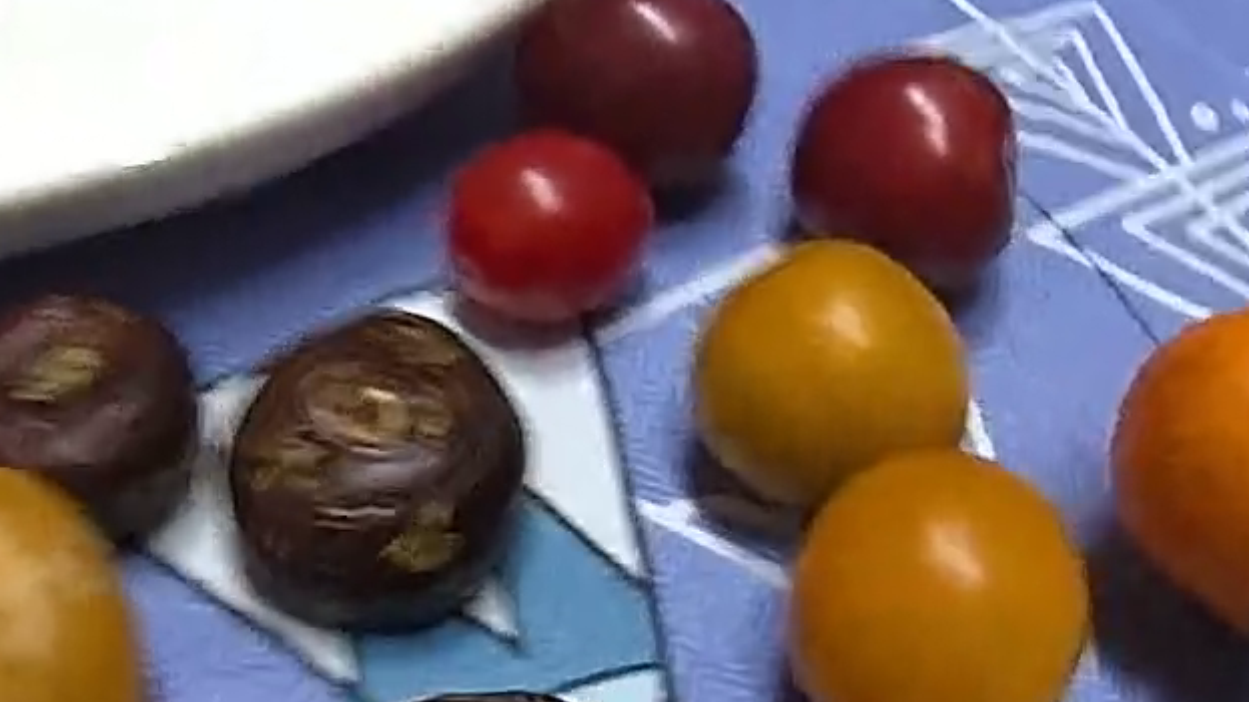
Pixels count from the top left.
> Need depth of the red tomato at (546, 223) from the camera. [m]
About 0.169 m
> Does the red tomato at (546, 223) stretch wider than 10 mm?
Yes
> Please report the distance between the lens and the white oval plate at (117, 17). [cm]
About 22.7 cm
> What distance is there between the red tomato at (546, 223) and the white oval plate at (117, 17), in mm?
About 117 mm
